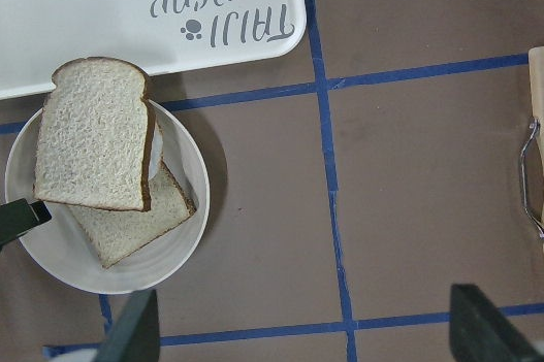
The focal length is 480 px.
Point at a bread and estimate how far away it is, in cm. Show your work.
Location: (99, 113)
Endpoints: (91, 206), (99, 58)
Apparent size = sqrt((99 - 91)^2 + (206 - 58)^2) = 148 px
Actual size ≈ 13.2 cm
Distance = focal length * actual size / apparent size = 480 * 13.2 / 148 = 42.8 cm
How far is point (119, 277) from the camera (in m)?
0.47
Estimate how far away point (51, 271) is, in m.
0.47
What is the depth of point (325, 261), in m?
0.47
